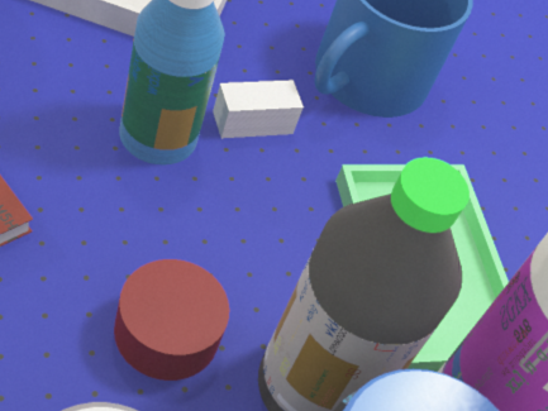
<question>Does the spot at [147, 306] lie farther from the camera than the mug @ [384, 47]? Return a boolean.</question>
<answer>False</answer>
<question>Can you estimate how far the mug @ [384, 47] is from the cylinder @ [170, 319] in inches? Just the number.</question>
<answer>9.6</answer>
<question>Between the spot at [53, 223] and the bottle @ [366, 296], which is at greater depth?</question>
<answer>spot at [53, 223]</answer>
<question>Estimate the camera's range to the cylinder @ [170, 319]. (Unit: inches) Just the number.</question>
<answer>20.3</answer>
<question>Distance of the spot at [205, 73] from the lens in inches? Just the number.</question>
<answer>22.2</answer>
